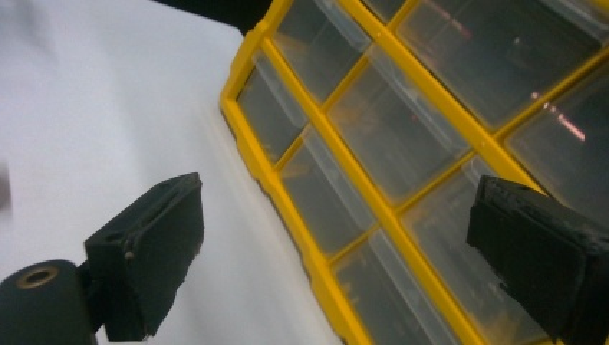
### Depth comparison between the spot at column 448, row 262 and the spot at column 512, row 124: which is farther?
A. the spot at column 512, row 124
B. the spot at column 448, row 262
B.

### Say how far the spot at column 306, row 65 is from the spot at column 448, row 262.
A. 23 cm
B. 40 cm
A.

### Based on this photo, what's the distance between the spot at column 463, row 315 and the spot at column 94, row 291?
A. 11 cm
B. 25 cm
B.

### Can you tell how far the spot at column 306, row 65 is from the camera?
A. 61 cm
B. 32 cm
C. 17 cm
B.

